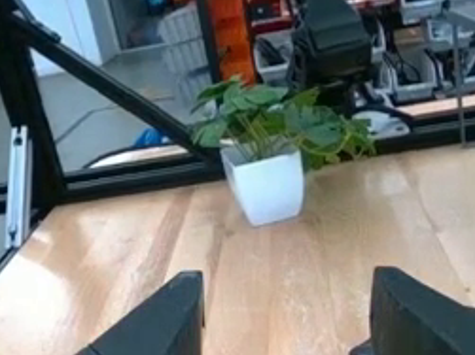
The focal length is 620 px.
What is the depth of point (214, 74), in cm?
254.1
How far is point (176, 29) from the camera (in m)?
2.62
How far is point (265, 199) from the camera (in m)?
0.57
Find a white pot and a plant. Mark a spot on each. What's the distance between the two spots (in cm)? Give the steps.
White pot: at (267, 182), depth ≈ 55.8 cm
Plant: at (271, 121), depth ≈ 55.9 cm
Gap across the image ≈ 5.5 cm
Depth gap = 55.9 − 55.8 = 0.1 cm
Distance = √(gap across the image² + depth gap²) = √(5.5² + 0.1²) = 5.5 cm
